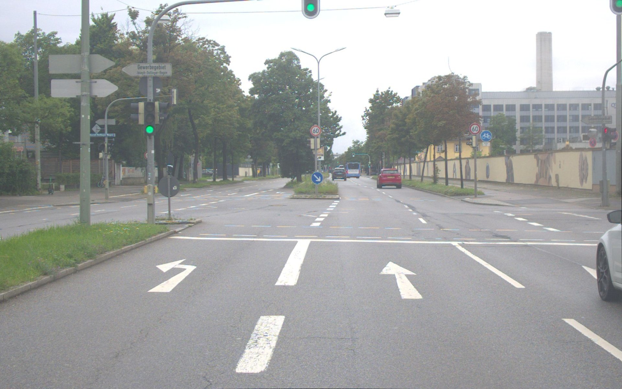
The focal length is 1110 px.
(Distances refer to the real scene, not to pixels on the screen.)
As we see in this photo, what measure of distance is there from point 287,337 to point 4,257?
6684mm

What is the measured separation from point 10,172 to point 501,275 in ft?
184

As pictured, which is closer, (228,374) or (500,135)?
(228,374)

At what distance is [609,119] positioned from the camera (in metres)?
44.7

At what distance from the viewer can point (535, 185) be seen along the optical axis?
76105 millimetres

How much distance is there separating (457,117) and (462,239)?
3909cm

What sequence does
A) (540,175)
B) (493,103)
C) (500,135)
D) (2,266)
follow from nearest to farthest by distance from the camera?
1. (2,266)
2. (500,135)
3. (493,103)
4. (540,175)

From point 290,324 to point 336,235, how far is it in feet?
46.9

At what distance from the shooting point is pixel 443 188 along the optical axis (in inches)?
2842

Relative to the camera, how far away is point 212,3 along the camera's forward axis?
91.6ft

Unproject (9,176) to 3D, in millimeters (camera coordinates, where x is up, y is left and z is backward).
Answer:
(856, 18250, -67611)

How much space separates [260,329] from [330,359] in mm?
1682

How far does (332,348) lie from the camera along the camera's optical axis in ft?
30.9

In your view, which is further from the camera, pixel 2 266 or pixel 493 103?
pixel 493 103

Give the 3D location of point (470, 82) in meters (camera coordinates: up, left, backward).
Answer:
(6.10, -9.24, -63.36)

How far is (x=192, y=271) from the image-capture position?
53.3 feet

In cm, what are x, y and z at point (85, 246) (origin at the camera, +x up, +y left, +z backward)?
(-85, 344, -1705)

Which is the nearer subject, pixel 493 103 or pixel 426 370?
pixel 426 370

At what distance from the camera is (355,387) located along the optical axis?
787 cm

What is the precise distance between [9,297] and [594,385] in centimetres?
664

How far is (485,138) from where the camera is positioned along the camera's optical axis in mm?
57626

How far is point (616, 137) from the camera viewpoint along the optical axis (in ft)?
147

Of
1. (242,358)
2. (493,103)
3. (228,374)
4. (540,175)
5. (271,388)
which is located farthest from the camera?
(540,175)
